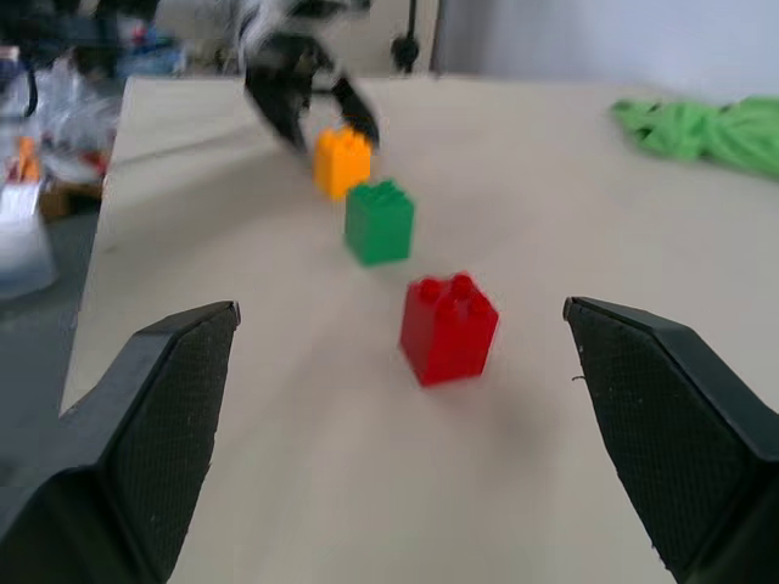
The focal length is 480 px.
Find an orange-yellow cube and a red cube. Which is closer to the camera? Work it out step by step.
Orange-yellow cube: pixel (342, 157), depth ~ 34.7 cm
Red cube: pixel (450, 319), depth ~ 20.1 cm
Compare the depths: 20.1 < 34.7
Closer: red cube
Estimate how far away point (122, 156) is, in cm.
39.9
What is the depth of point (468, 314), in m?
0.204
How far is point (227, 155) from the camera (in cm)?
41.4
